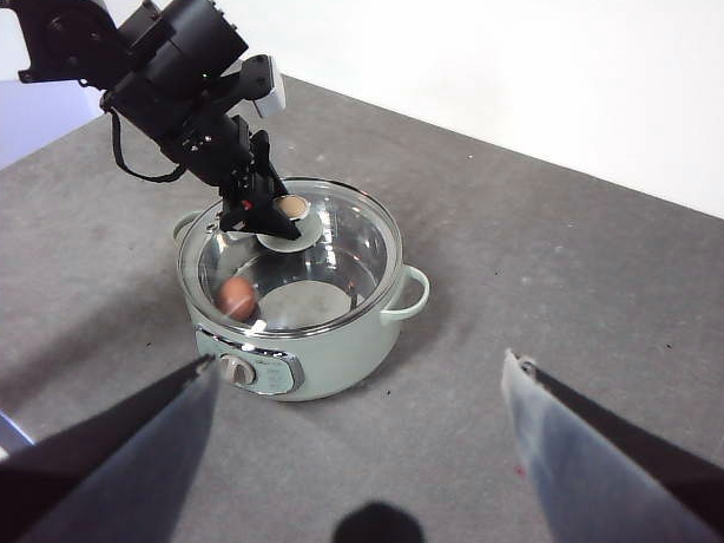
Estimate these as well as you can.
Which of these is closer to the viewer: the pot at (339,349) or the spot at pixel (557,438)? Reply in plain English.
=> The spot at pixel (557,438) sits closer.
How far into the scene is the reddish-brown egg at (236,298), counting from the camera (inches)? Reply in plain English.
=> About 23.1 inches.
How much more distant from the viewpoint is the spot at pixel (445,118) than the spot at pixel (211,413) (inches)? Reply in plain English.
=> The gap is 32.9 inches.
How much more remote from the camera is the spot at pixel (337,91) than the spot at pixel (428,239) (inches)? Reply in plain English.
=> Approximately 11.2 inches.
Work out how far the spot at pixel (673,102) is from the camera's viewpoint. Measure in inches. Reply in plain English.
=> Estimated at 28.9 inches.
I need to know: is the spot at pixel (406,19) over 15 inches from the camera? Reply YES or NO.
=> YES
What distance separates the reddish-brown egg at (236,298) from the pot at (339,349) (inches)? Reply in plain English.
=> Best guess: 5.5 inches.
